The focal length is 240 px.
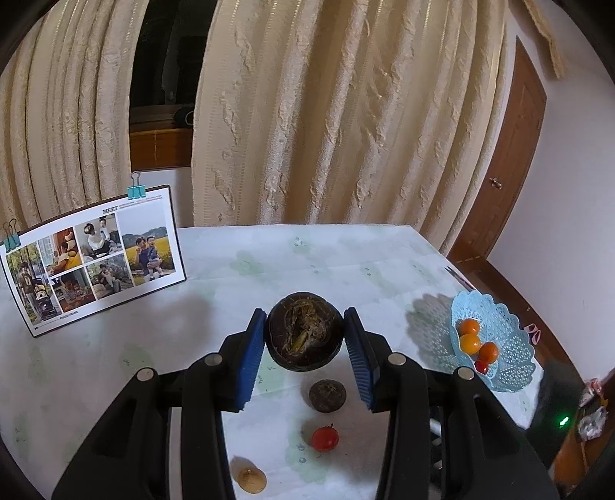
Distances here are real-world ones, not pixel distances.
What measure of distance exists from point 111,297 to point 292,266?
300 millimetres

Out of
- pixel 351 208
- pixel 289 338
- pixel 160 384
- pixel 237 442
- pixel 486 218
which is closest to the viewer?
pixel 160 384

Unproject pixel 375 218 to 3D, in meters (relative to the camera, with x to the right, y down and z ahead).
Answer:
(0.284, -0.142, 0.919)

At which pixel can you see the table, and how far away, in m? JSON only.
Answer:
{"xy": [215, 269], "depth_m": 0.362}

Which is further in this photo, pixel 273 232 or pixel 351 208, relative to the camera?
pixel 351 208

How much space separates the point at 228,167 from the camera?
0.582 meters

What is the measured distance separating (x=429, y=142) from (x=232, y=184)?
27.71 inches

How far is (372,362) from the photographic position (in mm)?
73

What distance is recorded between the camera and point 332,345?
0.352 ft

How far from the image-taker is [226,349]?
8.4 centimetres

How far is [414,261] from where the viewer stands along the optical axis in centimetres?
50.4

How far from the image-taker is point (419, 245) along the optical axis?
574 millimetres

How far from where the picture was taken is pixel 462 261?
174.9 centimetres

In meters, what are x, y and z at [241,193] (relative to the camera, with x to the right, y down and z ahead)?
(-0.174, -0.165, 0.624)

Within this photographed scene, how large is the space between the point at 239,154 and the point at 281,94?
196mm

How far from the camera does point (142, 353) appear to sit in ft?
0.709

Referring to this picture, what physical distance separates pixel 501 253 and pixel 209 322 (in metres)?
2.708

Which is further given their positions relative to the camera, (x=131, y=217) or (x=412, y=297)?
(x=412, y=297)
